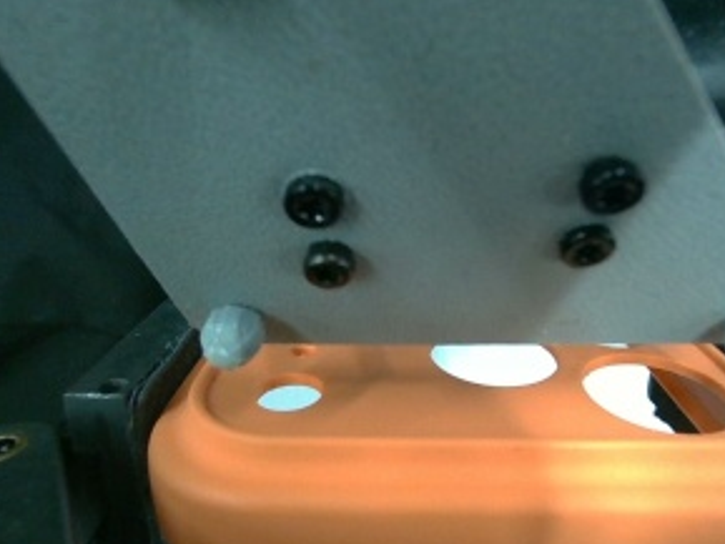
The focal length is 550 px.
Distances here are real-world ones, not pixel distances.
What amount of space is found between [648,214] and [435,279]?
0.024 meters

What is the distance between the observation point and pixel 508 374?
22.4 centimetres

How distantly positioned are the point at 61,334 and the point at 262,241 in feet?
0.749

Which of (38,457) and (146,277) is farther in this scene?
(146,277)

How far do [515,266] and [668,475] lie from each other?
30mm

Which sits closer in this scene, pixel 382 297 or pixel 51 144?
pixel 382 297

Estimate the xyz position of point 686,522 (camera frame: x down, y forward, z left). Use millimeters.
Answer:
(28, 57, -36)

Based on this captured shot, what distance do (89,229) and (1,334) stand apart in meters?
0.057

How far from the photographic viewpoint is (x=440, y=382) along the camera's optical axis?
0.271 ft

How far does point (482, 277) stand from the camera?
63 millimetres

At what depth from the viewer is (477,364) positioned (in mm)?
223

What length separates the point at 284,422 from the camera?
0.074 metres

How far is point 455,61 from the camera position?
0.046 meters

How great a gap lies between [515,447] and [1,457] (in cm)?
6.0

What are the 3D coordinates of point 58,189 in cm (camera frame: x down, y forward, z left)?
(-3.8, 25.6, 13.7)

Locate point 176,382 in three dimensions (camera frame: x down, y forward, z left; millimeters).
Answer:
(16, 79, 26)

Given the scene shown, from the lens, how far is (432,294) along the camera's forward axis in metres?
0.065

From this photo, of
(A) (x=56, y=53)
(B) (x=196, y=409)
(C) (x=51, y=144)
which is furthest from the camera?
(C) (x=51, y=144)

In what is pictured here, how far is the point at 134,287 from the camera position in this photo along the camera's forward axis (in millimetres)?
263

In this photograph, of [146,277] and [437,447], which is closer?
[437,447]

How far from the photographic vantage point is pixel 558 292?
6.3 cm

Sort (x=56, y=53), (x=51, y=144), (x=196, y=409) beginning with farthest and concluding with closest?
(x=51, y=144), (x=196, y=409), (x=56, y=53)

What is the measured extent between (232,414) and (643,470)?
0.170 ft
